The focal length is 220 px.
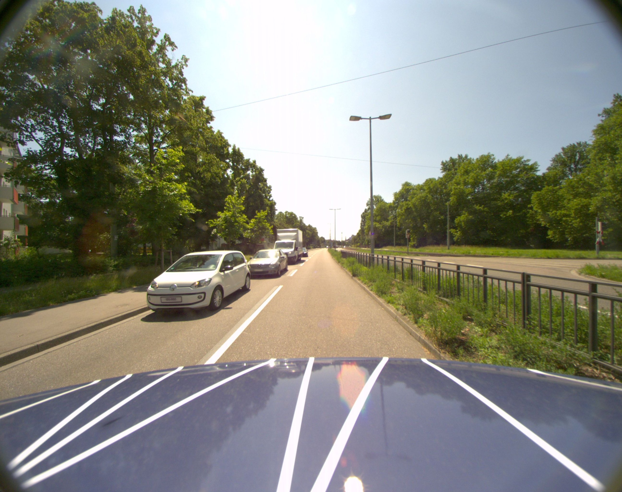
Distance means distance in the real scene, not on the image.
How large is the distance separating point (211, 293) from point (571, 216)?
164 ft

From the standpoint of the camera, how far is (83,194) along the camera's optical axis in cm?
1057

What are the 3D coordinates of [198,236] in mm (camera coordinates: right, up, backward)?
(-12464, 1373, -23993)

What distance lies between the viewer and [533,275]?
11.3 meters

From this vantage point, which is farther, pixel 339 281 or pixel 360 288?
pixel 339 281

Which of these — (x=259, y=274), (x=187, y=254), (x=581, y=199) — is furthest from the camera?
(x=581, y=199)

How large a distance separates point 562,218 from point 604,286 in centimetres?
3615

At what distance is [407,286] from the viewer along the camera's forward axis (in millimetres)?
6823

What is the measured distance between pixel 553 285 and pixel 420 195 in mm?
59187

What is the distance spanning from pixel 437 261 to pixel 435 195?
61.9 metres

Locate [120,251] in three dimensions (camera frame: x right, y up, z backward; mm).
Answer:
(-13427, -234, -15326)

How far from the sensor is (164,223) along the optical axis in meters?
10.6

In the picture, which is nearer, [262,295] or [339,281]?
[262,295]

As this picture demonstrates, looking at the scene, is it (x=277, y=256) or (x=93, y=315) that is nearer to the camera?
(x=93, y=315)

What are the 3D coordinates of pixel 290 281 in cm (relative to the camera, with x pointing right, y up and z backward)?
(-107, -158, -1052)

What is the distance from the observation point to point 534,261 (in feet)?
60.8

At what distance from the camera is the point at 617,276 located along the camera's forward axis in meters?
8.89

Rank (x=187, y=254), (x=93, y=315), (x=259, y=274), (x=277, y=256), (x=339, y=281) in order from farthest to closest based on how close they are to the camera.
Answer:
(x=187, y=254)
(x=277, y=256)
(x=259, y=274)
(x=339, y=281)
(x=93, y=315)

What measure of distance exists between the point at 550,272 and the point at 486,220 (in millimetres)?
54382

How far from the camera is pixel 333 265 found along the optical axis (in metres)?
18.1

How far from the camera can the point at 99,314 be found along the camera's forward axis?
17.5ft

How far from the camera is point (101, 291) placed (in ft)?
23.8

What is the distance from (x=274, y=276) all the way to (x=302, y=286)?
7.88ft
